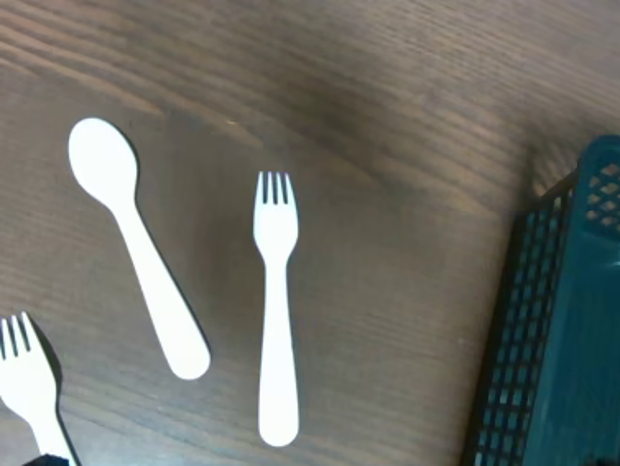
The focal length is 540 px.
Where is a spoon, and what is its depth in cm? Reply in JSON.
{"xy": [102, 155], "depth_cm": 30.5}
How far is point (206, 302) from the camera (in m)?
0.305
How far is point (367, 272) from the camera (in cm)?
32.6
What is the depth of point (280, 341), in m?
0.310
